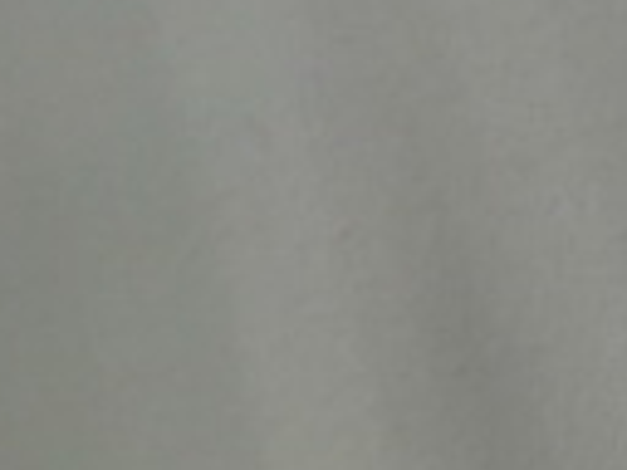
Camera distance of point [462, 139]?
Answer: Estimated at 24.8 centimeters.
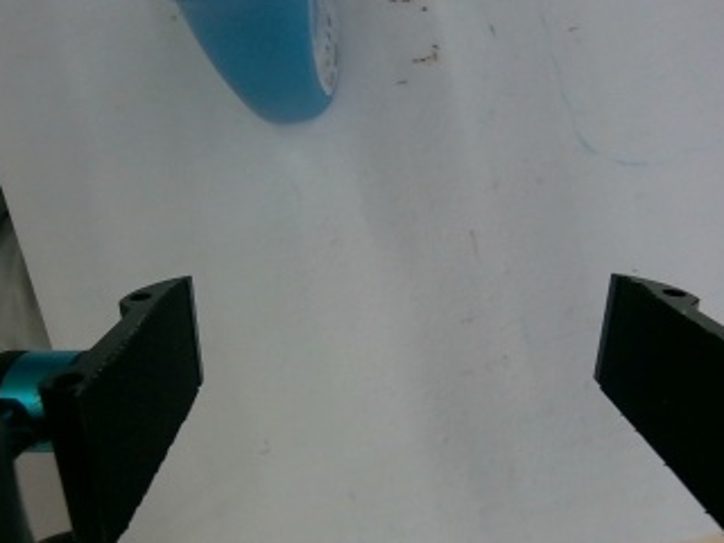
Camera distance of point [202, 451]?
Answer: Estimated at 26.6 centimeters.
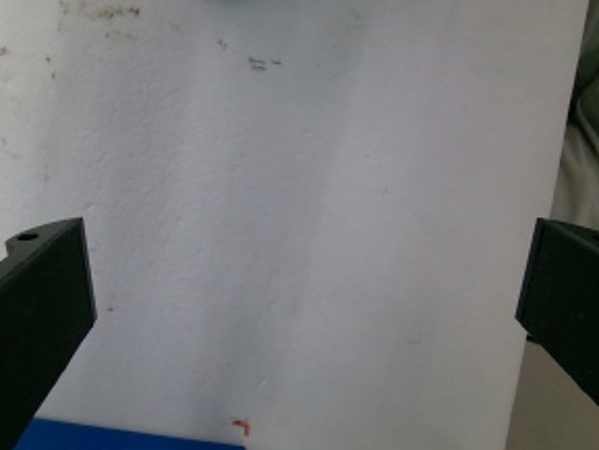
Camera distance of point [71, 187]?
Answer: Estimated at 21.8 centimeters.
